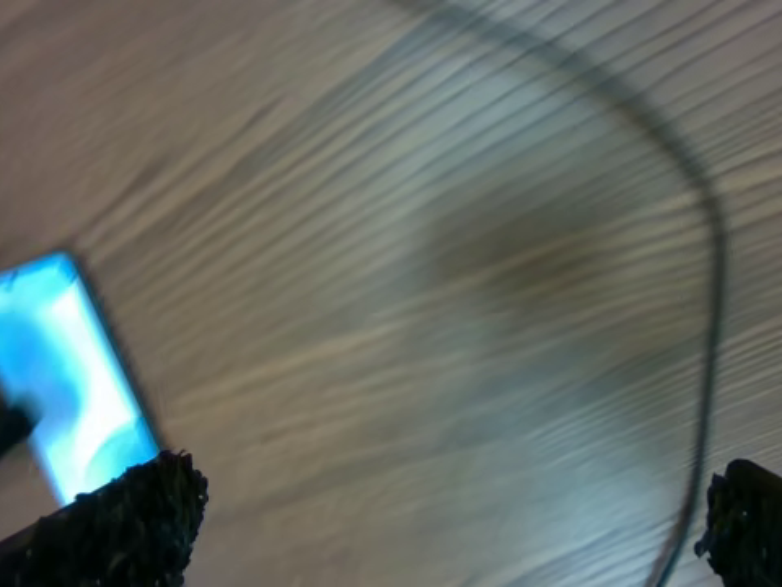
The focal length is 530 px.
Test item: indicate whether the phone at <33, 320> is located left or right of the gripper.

Left, I think.

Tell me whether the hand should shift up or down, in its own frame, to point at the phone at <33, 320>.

Move the gripper down.

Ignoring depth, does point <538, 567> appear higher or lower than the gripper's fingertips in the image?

In the image, point <538, 567> appears lower than the gripper's fingertips.

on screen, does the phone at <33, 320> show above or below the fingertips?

The phone at <33, 320> appears above the fingertips in the image.

